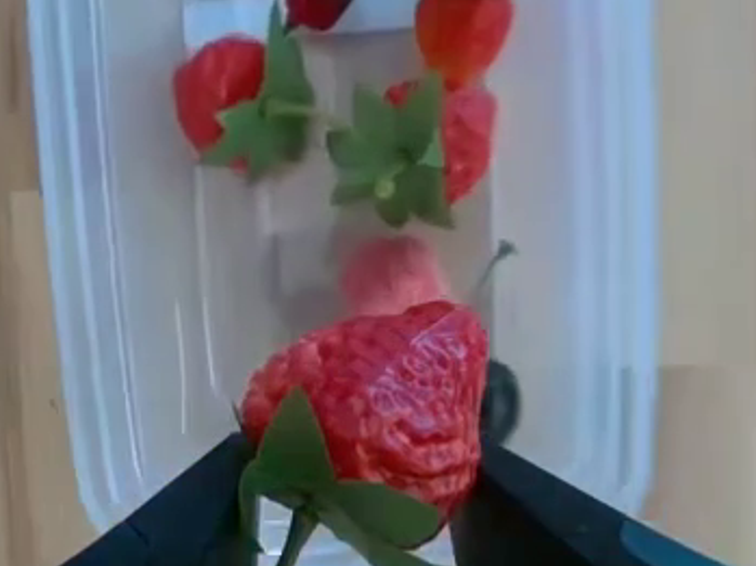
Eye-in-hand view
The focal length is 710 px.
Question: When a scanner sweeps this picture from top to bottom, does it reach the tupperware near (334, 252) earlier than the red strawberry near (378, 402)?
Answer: yes

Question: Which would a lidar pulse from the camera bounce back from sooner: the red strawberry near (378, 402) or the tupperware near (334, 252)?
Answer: the red strawberry

